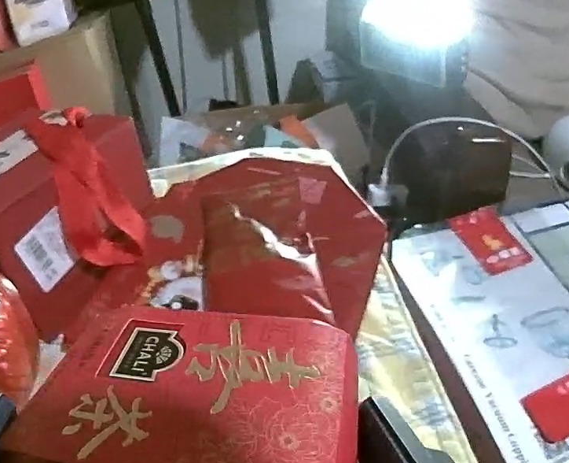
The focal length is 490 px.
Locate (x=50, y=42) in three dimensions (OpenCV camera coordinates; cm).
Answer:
(-36.4, -31.7, 67.9)

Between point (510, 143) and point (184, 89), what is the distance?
0.860 meters

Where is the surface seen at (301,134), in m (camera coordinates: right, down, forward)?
(0.032, -0.165, 0.820)

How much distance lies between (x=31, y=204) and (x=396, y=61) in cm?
54.5

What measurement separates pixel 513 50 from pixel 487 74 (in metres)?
0.084

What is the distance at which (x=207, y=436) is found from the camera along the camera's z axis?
88 millimetres

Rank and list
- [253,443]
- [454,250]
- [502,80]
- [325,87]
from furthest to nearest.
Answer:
[325,87] → [502,80] → [454,250] → [253,443]

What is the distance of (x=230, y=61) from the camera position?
3.733 ft

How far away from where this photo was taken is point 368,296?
10.16 inches

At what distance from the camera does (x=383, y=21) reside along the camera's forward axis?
0.617m

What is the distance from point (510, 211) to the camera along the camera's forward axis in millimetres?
490

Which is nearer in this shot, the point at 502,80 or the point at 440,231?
the point at 440,231

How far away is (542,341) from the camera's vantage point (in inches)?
13.94

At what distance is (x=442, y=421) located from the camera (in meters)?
0.214

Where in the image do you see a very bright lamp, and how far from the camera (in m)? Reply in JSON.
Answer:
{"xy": [413, 1], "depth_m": 0.595}

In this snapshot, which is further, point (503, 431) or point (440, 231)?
point (440, 231)

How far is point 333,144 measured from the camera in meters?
0.819

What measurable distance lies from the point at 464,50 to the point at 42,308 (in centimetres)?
58.3
